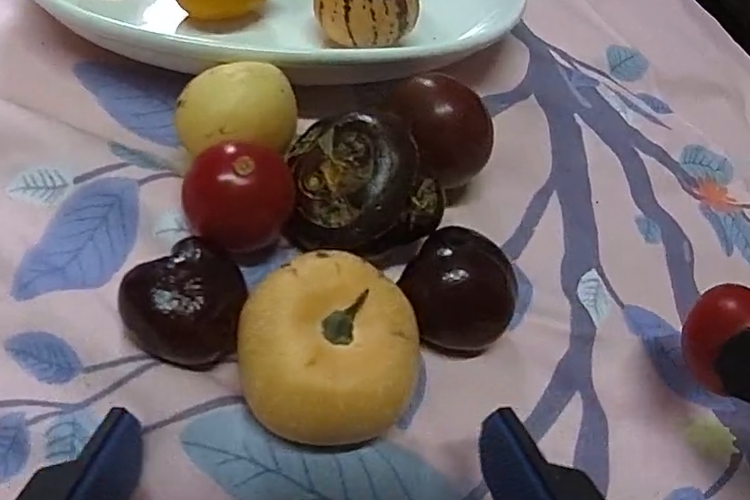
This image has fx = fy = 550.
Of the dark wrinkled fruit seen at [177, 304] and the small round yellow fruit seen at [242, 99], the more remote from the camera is the small round yellow fruit.
